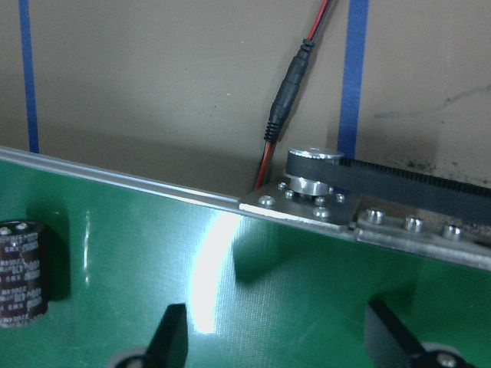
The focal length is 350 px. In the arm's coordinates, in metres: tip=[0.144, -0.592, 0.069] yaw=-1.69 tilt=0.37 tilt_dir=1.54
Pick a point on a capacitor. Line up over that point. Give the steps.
Capacitor: at (22, 273)
Spot straight below the gripper: (274, 314)
Gap right in the picture ≈ -0.132 m
Gap up in the picture ≈ 0.009 m
Picture right, in the arm's axes = (cos(yaw), sin(yaw)) = (cos(-1.69), sin(-1.69)) = (-0.119, -0.993)
Picture up, in the arm's axes = (-sin(yaw), cos(yaw)) = (0.993, -0.119)
Move = gap right · picture right + gap up · picture up = -0.132 · (-0.119, -0.993) + 0.009 · (0.993, -0.119) = (0.025, 0.130) m
New position = tip + move = (0.144, -0.592) + (0.025, 0.130) = (0.169, -0.462) m
Length of the move = √(0.025² + 0.130²) = 0.132 m
Lined up before the move (within 0.02 m)? 0.132 ≥ 0.02, so no
